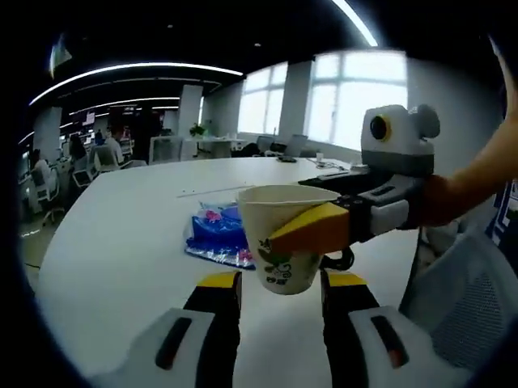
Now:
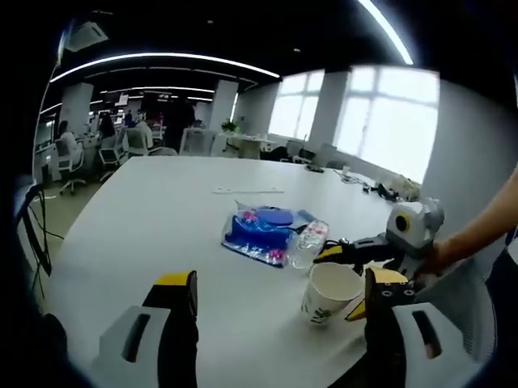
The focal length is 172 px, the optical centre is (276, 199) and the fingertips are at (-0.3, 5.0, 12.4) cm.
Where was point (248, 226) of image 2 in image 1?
[211, 227]
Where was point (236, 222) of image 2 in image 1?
[197, 224]
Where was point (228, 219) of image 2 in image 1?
[188, 222]
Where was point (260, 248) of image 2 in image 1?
[227, 250]
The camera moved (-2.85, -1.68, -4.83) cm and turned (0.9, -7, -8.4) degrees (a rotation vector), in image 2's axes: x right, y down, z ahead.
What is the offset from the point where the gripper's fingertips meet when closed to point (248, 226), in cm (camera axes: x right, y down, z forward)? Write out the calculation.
Match in image 1: (211, 227)
Lens distortion: too large to triangulate
Depth ≈ 34.9 cm
Right of the camera ≈ -5.8 cm
Down from the camera ≈ 5.7 cm
Offset = (right, down, depth) - fingertips = (-5.8, 5.7, 34.9) - (-0.3, 5.0, 12.4) = (-5.5, 0.7, 22.5) cm
If I closed now, would that point be between the fingertips? no
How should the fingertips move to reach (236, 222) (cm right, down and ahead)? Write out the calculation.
Match in image 1: (197, 224)
Lens distortion: too large to triangulate
Depth ≈ 34.4 cm
Right of the camera ≈ -8.1 cm
Down from the camera ≈ 4.8 cm
Offset = (right, down, depth) - fingertips = (-8.1, 4.8, 34.4) - (-0.3, 5.0, 12.4) = (-7.8, -0.2, 22.0) cm
If I closed now, would that point be between the fingertips? no
